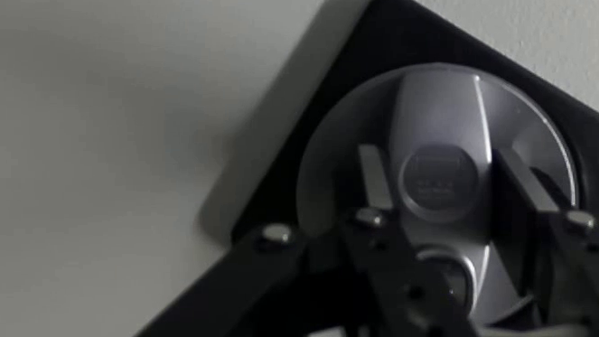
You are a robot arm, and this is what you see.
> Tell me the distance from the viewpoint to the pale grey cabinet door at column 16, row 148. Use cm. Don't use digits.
Twenty centimetres.
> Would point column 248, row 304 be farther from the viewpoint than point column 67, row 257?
No.
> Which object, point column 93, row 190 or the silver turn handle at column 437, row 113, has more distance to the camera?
Point column 93, row 190.
